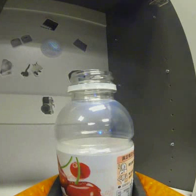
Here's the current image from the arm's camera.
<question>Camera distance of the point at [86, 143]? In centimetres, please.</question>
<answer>10.1 cm</answer>
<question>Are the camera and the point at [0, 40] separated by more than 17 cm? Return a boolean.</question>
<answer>true</answer>
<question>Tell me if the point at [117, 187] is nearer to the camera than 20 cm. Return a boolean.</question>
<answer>true</answer>
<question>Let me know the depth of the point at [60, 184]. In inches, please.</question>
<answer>4.5 in</answer>
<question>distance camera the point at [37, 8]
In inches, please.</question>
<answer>15.8 in</answer>
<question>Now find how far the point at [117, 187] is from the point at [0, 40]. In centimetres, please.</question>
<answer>43.2 cm</answer>
